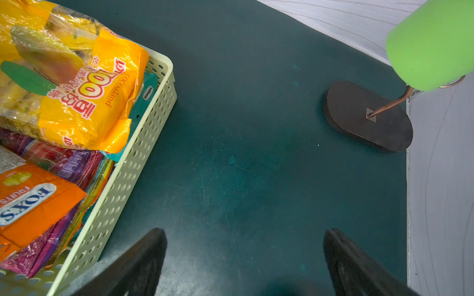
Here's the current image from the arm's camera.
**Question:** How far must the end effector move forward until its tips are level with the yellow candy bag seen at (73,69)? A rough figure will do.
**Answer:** About 14 cm

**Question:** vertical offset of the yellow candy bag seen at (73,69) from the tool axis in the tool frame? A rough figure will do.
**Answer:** Up 8 cm

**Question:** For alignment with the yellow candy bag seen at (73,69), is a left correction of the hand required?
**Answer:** Yes

